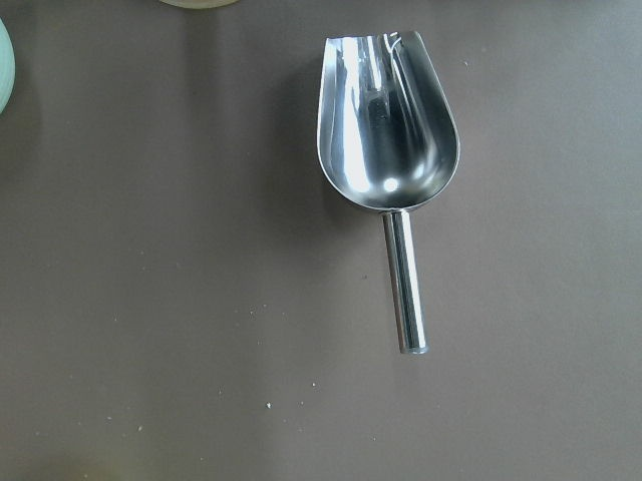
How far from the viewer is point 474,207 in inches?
14.00

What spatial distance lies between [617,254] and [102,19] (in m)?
0.436

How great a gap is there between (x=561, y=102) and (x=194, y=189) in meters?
0.291

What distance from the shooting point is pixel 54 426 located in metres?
0.346

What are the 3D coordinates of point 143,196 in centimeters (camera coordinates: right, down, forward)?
(-13.6, -3.2, 35.4)

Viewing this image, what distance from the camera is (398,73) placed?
33.7cm

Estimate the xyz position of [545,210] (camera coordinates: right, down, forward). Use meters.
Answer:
(0.171, -0.022, 0.356)

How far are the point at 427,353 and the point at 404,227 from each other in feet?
0.349

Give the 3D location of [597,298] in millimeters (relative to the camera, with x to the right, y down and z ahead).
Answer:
(210, 45, 354)

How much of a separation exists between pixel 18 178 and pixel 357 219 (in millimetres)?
261

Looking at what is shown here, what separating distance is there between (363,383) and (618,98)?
11.65 inches

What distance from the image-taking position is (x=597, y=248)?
0.355 metres

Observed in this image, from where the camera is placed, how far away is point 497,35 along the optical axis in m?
0.361

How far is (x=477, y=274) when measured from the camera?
354mm

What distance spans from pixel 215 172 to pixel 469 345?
0.234m

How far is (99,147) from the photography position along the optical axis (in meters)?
0.355

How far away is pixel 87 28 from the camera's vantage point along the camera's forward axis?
35.8 centimetres

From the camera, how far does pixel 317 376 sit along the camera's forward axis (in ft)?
1.147
